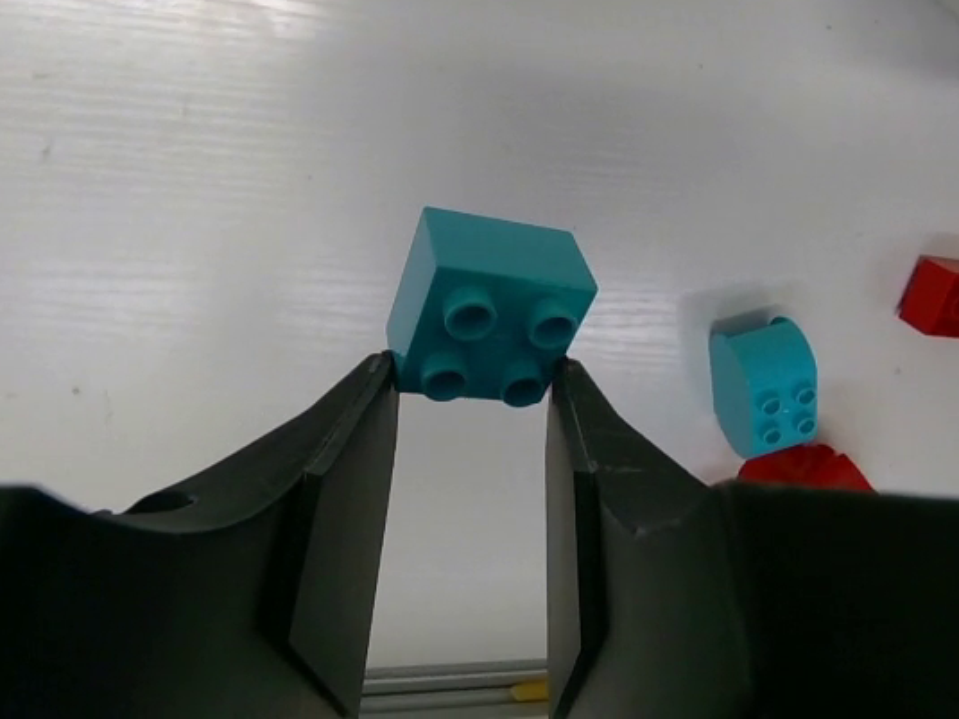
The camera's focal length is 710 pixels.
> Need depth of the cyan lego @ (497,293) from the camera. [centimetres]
The depth is 13 cm.
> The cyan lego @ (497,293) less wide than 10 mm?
no
